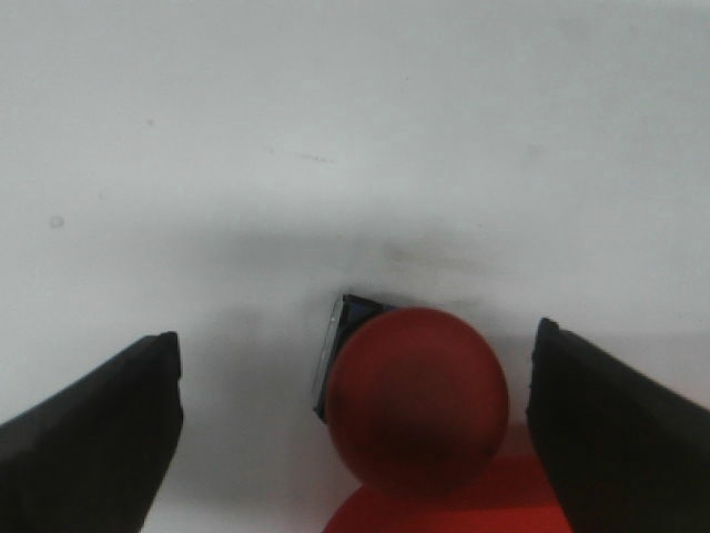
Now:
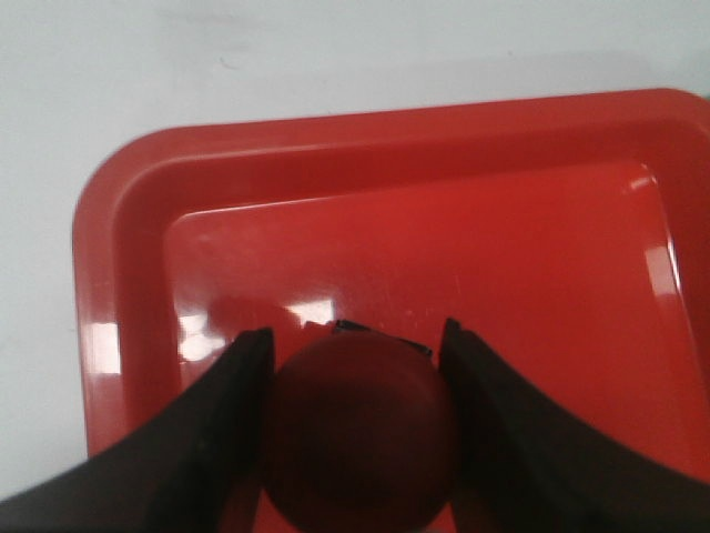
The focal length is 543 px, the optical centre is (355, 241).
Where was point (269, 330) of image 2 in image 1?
on the gripper
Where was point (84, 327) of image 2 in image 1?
out of view
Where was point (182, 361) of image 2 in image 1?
out of view
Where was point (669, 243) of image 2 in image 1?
out of view
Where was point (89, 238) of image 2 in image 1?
out of view
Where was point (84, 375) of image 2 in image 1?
out of view
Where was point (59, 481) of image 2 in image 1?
on the gripper
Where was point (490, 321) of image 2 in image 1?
out of view
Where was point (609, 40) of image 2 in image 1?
out of view
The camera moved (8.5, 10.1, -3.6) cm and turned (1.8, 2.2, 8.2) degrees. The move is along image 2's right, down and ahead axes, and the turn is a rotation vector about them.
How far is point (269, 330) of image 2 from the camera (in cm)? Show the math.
In image 1: it moves with the camera, so can't triangulate
Estimated depth ≈ 11.9 cm
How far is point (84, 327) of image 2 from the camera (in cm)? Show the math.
In image 1: out of view, so can't triangulate
Estimated depth ≈ 17.4 cm
